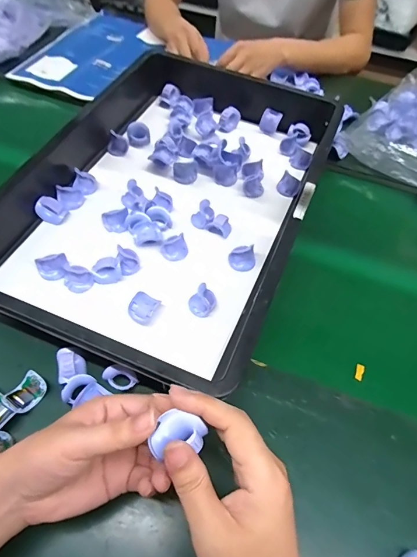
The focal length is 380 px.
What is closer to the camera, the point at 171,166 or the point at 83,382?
the point at 83,382

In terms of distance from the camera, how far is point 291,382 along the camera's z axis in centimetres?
43.7

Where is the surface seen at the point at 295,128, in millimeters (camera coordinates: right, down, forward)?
(152, -259, 679)

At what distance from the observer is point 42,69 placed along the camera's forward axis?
79.9 cm

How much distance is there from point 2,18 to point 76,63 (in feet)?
0.523

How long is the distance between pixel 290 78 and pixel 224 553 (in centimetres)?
86.1

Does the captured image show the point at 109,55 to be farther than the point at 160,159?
Yes

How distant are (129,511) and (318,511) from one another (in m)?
0.188

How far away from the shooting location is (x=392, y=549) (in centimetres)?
34.5

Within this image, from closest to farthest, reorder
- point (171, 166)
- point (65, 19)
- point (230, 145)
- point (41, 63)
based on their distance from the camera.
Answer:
point (171, 166), point (230, 145), point (41, 63), point (65, 19)

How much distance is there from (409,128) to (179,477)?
74.7 centimetres

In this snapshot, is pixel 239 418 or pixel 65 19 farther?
pixel 65 19

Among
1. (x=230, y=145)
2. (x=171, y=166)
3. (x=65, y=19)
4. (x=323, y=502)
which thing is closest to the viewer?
(x=323, y=502)

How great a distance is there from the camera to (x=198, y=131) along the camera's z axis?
2.233ft

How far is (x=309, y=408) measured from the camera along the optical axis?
417mm

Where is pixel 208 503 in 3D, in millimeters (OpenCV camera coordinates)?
(0, 146, 238)

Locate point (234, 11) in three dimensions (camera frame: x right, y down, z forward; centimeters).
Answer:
(6.3, -66.2, 99.0)

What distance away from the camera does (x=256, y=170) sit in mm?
624

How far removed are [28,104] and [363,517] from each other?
98.0 centimetres

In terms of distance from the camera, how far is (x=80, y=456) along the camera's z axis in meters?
0.264

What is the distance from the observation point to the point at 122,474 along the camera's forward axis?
304 millimetres

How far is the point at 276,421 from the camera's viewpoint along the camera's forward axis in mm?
406

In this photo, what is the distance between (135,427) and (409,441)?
304 millimetres
